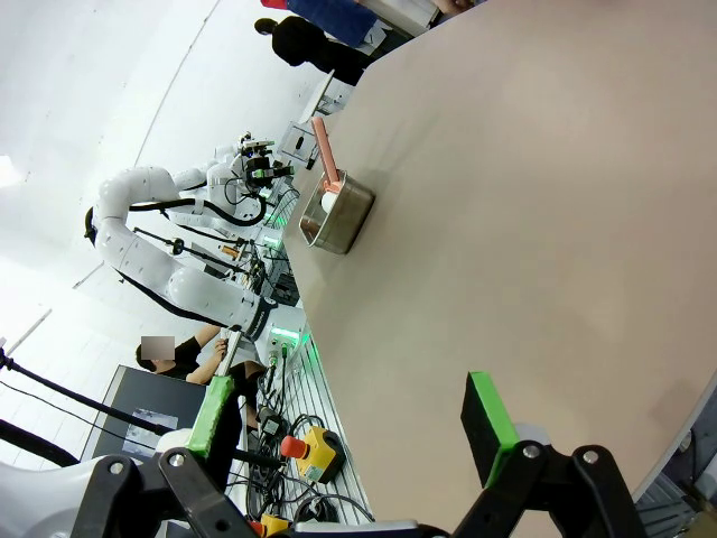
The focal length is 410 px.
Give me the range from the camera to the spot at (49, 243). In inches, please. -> Roughly 165.4 inches.
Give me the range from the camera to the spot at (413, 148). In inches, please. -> Roughly 21.6 inches.
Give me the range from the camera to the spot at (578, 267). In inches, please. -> Roughly 9.0 inches.
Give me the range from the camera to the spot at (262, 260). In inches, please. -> Roughly 91.8 inches.
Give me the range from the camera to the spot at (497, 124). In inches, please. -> Roughly 14.7 inches.
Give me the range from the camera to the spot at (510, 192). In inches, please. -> Roughly 12.6 inches.
